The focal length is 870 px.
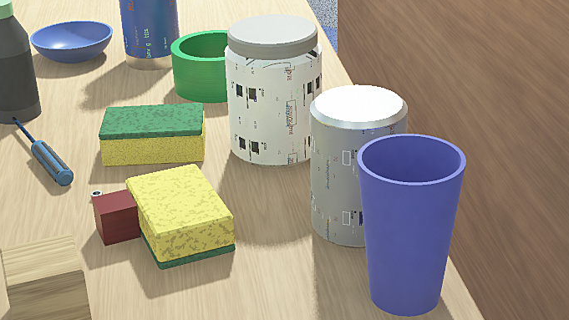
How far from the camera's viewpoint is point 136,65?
1.02 metres

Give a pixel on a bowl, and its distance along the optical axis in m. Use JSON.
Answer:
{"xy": [72, 38], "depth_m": 1.086}

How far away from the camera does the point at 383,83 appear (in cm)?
138.5

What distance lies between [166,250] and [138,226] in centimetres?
5.3

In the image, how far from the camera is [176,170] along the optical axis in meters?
0.74

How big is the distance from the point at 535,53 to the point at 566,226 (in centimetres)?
16.0

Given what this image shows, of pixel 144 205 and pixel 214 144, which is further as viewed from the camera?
pixel 214 144

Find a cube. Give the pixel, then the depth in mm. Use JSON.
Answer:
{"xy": [116, 217], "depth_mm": 689}

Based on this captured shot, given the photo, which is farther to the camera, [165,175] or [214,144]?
[214,144]

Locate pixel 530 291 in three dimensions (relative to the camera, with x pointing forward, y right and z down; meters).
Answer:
(0.866, 0.243, 0.130)

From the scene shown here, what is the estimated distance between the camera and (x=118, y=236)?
0.70 meters

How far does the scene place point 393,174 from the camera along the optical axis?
0.62 metres

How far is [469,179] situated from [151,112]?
393 millimetres

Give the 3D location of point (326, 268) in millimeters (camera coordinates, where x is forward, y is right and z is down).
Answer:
(662, 32, 82)

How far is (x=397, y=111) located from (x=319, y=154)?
66mm

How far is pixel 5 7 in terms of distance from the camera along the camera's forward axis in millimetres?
855

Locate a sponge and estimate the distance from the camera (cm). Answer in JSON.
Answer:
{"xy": [153, 134], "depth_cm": 79.8}

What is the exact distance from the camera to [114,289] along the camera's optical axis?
64.6 centimetres

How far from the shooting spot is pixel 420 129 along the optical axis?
1198 millimetres
